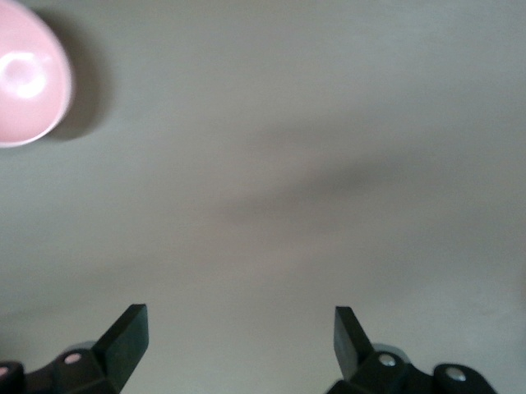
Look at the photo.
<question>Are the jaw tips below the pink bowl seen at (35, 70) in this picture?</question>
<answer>yep</answer>
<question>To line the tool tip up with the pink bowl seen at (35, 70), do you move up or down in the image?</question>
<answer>up</answer>
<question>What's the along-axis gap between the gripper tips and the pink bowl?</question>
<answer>0.207m</answer>
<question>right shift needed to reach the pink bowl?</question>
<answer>nope</answer>
